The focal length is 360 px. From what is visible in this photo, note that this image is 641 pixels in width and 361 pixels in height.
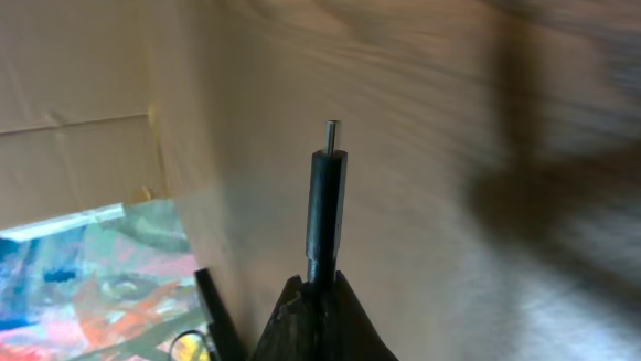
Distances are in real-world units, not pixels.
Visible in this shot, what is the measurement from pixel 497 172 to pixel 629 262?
0.100 feet

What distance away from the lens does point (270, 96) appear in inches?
7.88

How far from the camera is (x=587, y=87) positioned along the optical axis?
7.0cm

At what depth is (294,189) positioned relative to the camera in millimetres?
199

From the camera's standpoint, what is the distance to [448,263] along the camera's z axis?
111mm

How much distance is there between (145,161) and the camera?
803 mm

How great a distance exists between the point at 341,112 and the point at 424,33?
5.0 centimetres

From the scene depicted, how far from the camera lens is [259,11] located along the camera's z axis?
19.0 cm

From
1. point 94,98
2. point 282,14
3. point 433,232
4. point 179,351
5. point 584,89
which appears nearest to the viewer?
point 584,89

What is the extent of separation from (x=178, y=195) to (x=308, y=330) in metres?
0.662

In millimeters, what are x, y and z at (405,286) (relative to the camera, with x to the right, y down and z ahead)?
(31, 38, 132)

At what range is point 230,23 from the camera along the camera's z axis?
0.764ft

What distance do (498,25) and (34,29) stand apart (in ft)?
2.548

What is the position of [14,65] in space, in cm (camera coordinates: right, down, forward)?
(-54.0, -20.3, 60.1)

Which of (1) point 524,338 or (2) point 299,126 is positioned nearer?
(1) point 524,338

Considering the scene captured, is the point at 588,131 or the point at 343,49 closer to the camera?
the point at 588,131

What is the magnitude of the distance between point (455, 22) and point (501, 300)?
0.074 meters

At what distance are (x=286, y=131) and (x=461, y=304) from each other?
12.1cm

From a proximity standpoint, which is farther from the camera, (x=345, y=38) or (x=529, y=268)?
(x=345, y=38)

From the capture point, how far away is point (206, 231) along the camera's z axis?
0.471 m

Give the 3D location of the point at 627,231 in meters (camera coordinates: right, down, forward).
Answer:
(0.058, 0.010, 0.070)

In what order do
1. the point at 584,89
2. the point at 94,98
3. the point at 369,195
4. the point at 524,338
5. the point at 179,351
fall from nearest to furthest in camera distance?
the point at 584,89 < the point at 524,338 < the point at 369,195 < the point at 94,98 < the point at 179,351

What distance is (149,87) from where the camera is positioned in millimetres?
733
